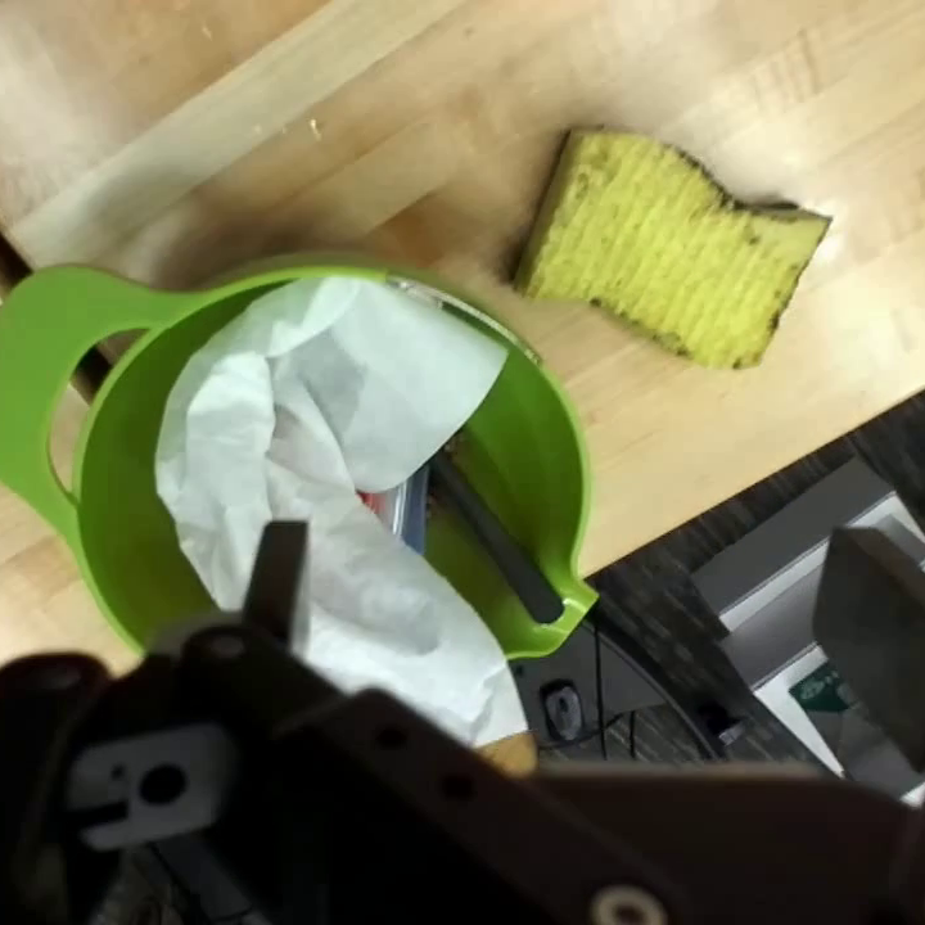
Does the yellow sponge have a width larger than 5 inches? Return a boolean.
False
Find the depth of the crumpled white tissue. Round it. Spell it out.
Fourteen inches.
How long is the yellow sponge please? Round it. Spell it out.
Four inches.
